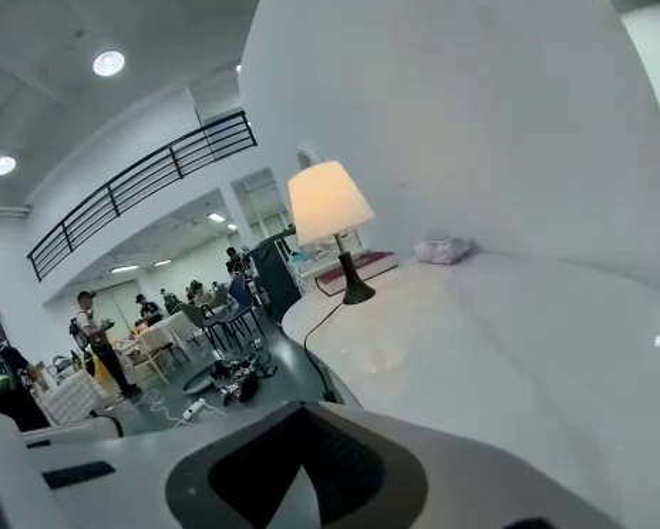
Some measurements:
Please tell me the depth of the spot at (235,309) as seen from the camera. Use metres. Roughly is fine.
2.6 m

How far into the scene is the spot at (162,242), counting from the camera, in metres? Roughly is fine.
4.4 m

What's the 3D distance the spot at (374,238) to the spot at (162,242), in metres? Roughly is fine.
5.3 m

Give the 3D distance separating the spot at (147,283) and the spot at (235,309). Use metres. Roughly is fine.
3.9 m

